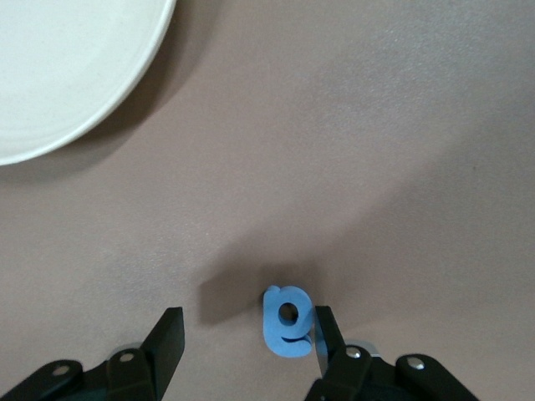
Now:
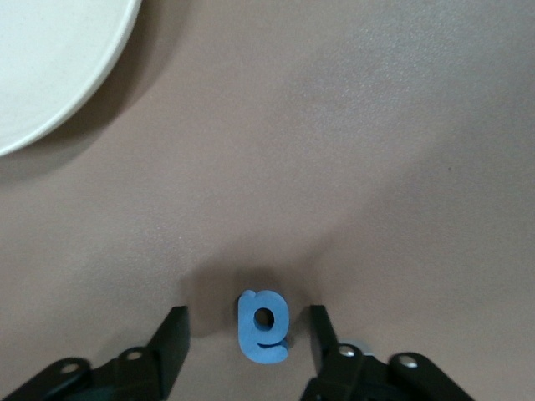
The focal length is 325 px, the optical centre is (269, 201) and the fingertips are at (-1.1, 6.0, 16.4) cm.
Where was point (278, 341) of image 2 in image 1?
[302, 335]
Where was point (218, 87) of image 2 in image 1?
[245, 88]
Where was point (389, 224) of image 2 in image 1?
[412, 222]
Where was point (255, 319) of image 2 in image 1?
[279, 314]
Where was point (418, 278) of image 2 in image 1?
[441, 276]
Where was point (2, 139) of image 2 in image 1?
[41, 139]
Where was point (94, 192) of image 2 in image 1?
[126, 189]
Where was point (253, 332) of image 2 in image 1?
[278, 326]
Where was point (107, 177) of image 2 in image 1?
[138, 175]
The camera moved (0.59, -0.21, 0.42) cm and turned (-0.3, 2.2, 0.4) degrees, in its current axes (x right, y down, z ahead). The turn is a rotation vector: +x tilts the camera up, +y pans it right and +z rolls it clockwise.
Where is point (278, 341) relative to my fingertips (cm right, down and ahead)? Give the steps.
In image 1: (302, 335)
Lens distortion: small
Corrected for the turn = (302, 335) rotated by (0.3, -2.2, -0.4) degrees = (290, 332)
Disparity in x = 290 - 278 = 12 px
Pixels from centre = 290 - 269 = 21 px
Depth = (focal length * move right - pixels from centre * move ahead) / disparity = (325 * 0.59 - 21 * 0.42) / 12 = (191.75 - 8.82) / 12 = 182.93 / 12 = 15.2 cm
Right of the camera = (x - centre x) * depth / focal length = (278 - 269) * 15.2 / 325 = 0.4 cm
Down from the camera = (y - centre y) * depth / focal length = (341 - 201) * 15.2 / 325 = 6.5 cm
From the fingertips = (right, down, depth) - fingertips = (0.4, 6.5, 15.2) - (-1.1, 6.0, 16.4) = (1.5, 0.5, -1.2) cm
If I closed now, would that point be between the fingertips? yes
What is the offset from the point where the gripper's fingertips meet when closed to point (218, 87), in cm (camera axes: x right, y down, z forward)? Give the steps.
In image 1: (245, 88)
Lens distortion: small
Corrected for the turn = (245, 88) rotated by (0.3, -2.2, -0.4) degrees = (232, 86)
Disparity in x = 232 - 218 = 14 px
Pixels from centre = 232 - 269 = -37 px
Depth = (focal length * move right - pixels from centre * move ahead) / disparity = (325 * 0.59 - (-37) * 0.42) / 14 = (191.75 - (-15.54)) / 14 = 207.29 / 14 = 14.8 cm
Right of the camera = (x - centre x) * depth / focal length = (218 - 269) * 14.8 / 325 = -2.3 cm
Down from the camera = (y - centre y) * depth / focal length = (87 - 201) * 14.8 / 325 = -5.2 cm
From the fingertips = (right, down, depth) - fingertips = (-2.3, -5.2, 14.8) - (-1.1, 6.0, 16.4) = (-1.2, -11.2, -1.6) cm
If I closed now, would that point be between the fingertips? no
